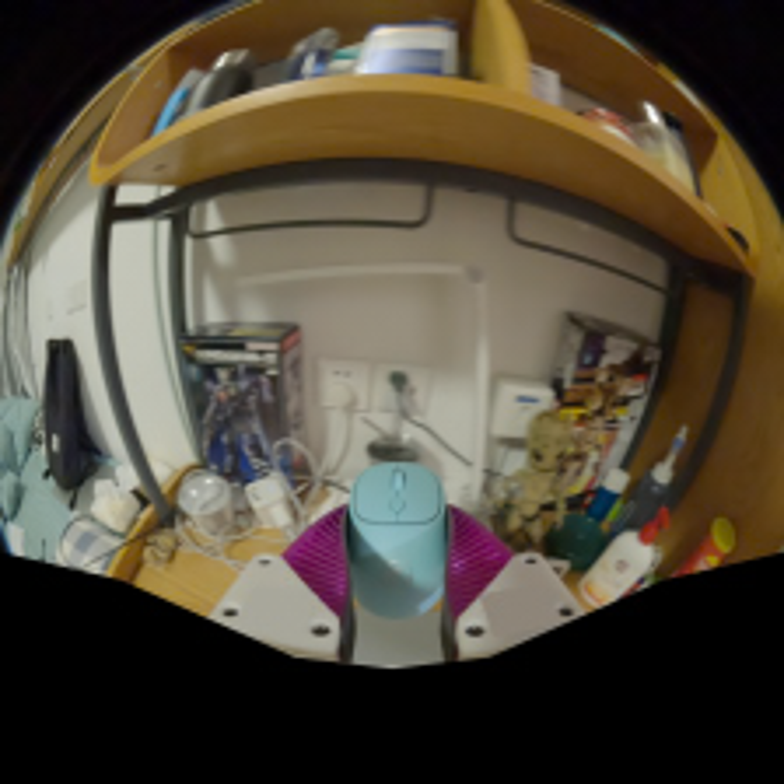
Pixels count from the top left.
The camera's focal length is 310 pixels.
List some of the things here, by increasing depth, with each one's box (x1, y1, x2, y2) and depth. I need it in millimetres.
- clear plastic container: [178, 469, 234, 536], 389 mm
- robot model box: [182, 322, 304, 483], 415 mm
- white power adapter: [245, 476, 294, 528], 444 mm
- white wall socket: [374, 364, 430, 416], 484 mm
- white wall socket: [318, 360, 371, 410], 486 mm

